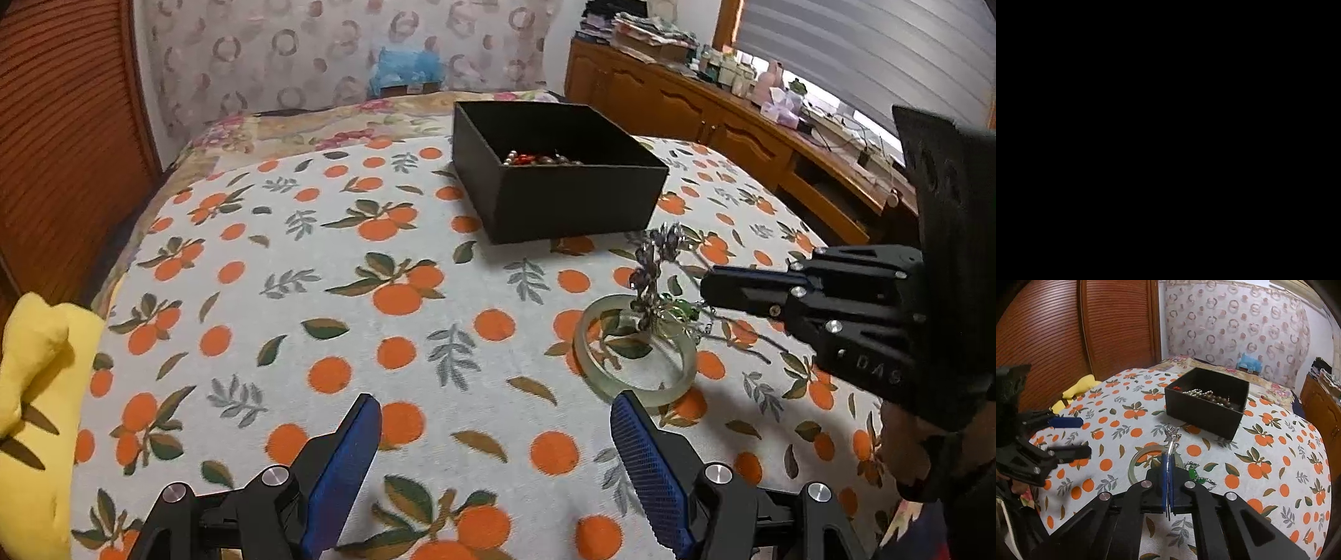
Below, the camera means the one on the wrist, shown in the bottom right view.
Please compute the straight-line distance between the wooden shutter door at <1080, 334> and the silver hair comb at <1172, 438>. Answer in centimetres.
~95.7 cm

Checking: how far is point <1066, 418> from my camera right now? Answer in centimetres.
That's 16.4 cm.

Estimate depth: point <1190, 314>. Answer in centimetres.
149.2 cm from the camera.

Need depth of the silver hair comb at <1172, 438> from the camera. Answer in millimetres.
135 mm, roughly.

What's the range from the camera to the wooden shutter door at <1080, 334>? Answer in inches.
Depth: 22.7 in.

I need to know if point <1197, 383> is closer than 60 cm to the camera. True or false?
True.

